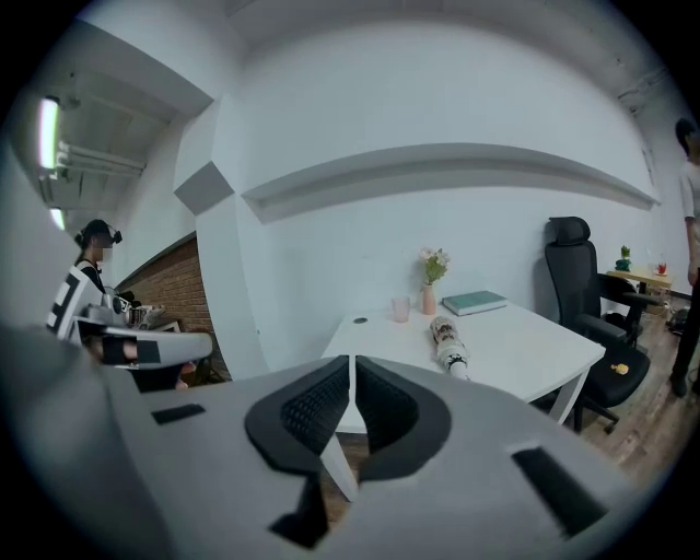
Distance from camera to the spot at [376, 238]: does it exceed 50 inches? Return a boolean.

false

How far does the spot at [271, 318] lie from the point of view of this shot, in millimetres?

It's about 904 millimetres away.

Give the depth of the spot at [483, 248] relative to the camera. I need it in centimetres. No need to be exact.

73 centimetres.

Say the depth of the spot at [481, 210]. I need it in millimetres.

About 700 millimetres from the camera.

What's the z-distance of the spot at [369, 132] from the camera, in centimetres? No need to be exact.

Around 59 centimetres.

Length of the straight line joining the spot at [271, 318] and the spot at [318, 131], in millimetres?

It comes to 1023 millimetres.

